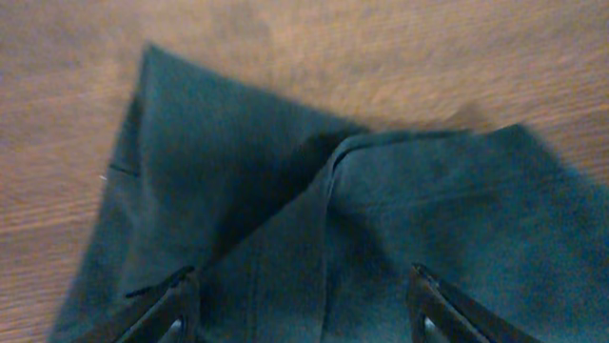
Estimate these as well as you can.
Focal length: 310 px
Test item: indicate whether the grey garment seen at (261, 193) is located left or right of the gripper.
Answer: left
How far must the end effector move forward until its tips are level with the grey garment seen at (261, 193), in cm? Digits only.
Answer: 3.8
